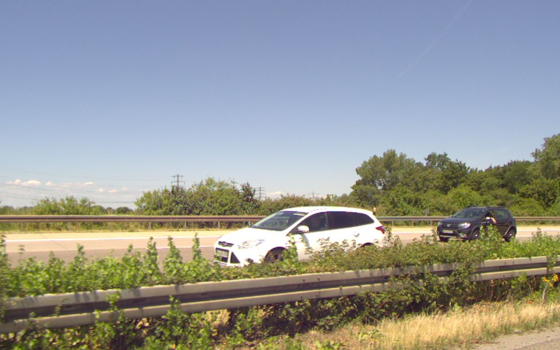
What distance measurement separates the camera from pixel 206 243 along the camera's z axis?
50.9 ft

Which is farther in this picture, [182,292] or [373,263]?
[373,263]

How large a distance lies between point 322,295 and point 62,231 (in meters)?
15.8

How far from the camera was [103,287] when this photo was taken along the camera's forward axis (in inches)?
160

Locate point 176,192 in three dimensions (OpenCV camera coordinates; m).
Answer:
(-6.11, 1.01, 27.16)

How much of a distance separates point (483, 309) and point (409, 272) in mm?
1009

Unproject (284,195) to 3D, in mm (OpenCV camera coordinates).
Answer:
(221, 1386, 32505)

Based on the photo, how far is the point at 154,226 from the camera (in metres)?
22.8

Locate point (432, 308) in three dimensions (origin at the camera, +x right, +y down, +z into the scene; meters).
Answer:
(1.99, 1.70, 6.37)

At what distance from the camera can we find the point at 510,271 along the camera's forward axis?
7.95 m

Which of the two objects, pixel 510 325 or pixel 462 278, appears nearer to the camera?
pixel 510 325

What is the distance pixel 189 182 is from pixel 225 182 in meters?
2.49

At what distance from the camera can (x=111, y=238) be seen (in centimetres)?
1643

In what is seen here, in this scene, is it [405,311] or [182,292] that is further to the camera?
[405,311]

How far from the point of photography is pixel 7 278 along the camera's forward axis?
12.0 ft

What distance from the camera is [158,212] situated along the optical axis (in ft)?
76.8

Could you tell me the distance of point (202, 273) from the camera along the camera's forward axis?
475cm

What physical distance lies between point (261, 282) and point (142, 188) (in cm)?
2350

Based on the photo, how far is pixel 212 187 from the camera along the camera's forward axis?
29.8 m

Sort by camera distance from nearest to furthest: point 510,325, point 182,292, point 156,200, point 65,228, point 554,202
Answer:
point 182,292
point 510,325
point 65,228
point 156,200
point 554,202

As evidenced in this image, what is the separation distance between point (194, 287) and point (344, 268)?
201 cm

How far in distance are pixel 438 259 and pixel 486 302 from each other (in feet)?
3.90

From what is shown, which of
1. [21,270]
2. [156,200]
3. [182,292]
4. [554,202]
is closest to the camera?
[21,270]
